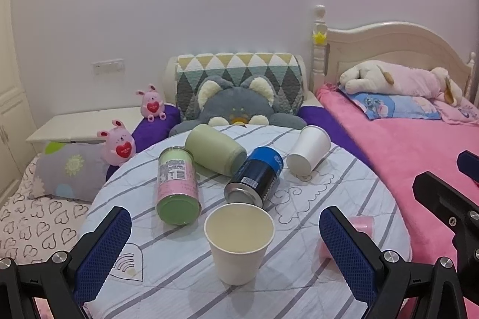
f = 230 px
To place the pink-green can at column 178, row 205 at the white paper cup at column 314, row 143, which direction across the image would it travel, left or right?
Right.

Answer right or left: where is the pink cup at column 363, row 223 relative to the blue-black can at column 254, row 182 in the photo?
Right.

Tell me whether the pink cup at column 363, row 223 needs to go down or up in the image to reach the white paper cup at column 314, row 143.
Up.

On the screen, which way vertically is the white paper cup at column 314, row 143 from the pink-green can at column 178, row 205? Up or down?
Up.

